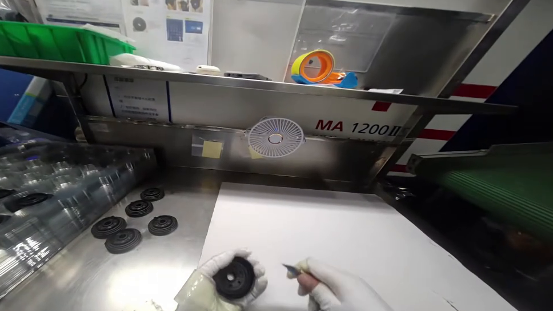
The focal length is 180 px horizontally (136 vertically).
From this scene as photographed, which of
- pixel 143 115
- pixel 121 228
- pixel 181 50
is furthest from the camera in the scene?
pixel 143 115

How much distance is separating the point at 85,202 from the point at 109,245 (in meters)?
0.13

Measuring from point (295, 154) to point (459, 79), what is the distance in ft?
1.85

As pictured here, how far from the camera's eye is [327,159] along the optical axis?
0.96 metres

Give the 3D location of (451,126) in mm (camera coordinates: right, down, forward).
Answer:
(727, -157, 954)

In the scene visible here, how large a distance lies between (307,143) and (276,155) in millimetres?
475

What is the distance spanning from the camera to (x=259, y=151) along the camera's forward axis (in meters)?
0.51

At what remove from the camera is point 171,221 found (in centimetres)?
37.1

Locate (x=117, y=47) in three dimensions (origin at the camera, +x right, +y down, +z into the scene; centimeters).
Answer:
(-36.3, -33.4, 35.8)

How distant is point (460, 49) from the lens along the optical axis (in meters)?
0.58

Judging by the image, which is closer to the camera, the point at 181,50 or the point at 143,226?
the point at 143,226

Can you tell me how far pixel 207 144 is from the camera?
61.6cm

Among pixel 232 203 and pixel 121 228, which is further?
pixel 232 203

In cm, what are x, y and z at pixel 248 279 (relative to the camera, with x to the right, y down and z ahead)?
(-4.3, 25.3, 26.2)

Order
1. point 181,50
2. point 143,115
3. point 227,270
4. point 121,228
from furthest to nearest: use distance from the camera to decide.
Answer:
point 143,115, point 181,50, point 121,228, point 227,270

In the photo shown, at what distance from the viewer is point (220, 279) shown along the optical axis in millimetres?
243

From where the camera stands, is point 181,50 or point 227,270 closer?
point 227,270

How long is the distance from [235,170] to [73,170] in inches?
23.48

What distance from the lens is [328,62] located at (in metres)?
0.45

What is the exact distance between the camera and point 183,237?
0.36 metres

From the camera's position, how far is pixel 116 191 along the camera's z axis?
39.4cm

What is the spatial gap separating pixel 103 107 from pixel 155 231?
61.8 centimetres

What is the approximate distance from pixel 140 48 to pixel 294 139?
1.740ft
